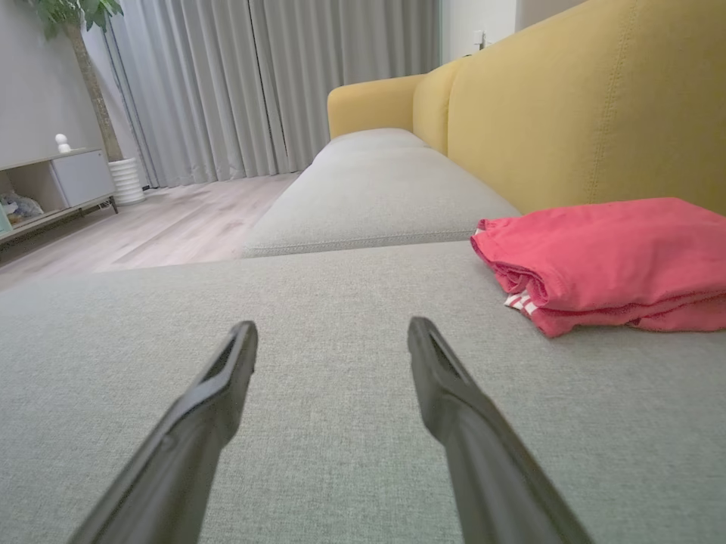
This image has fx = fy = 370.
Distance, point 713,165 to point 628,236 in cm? 39.0 cm
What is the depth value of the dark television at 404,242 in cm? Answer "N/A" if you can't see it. N/A
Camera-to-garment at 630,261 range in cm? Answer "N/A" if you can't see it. 28.4 cm
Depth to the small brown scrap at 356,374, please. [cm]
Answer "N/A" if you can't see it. N/A
